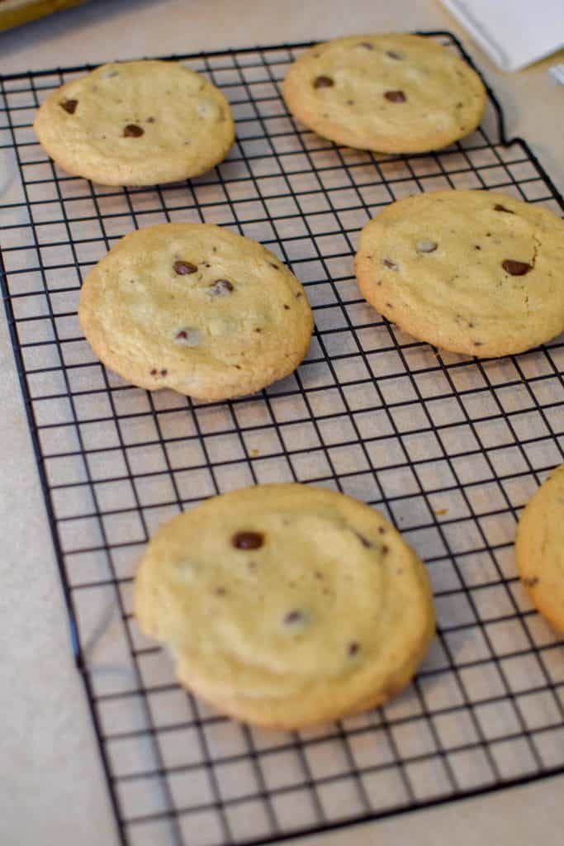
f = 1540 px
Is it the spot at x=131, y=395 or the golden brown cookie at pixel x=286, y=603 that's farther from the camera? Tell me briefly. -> The spot at x=131, y=395 is the more distant one.
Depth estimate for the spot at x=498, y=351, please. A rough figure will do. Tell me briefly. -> Maybe 586 mm.
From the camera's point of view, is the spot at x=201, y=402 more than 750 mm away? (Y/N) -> N
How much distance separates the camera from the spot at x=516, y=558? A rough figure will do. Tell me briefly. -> Depth: 533 mm.
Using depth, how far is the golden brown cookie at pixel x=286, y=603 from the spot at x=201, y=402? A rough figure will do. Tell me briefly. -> Around 109 mm, point to point.
